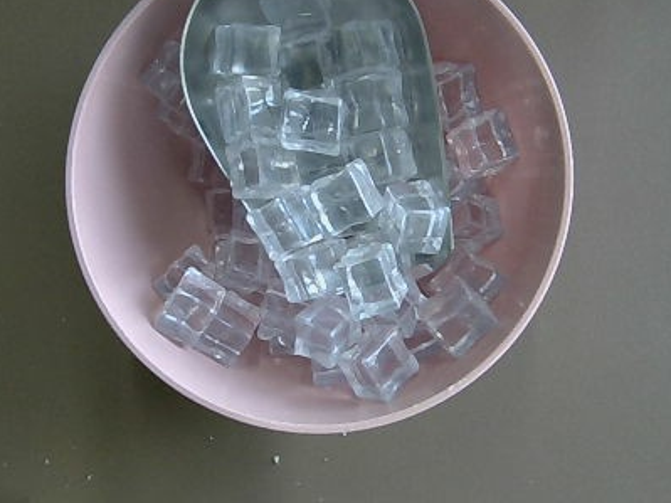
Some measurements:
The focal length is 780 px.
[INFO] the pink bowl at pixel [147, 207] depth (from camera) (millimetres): 357
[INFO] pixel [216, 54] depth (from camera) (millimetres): 315
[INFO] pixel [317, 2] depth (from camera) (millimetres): 313
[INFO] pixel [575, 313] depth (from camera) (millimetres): 396
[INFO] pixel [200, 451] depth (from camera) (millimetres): 398
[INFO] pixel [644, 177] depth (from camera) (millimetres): 398
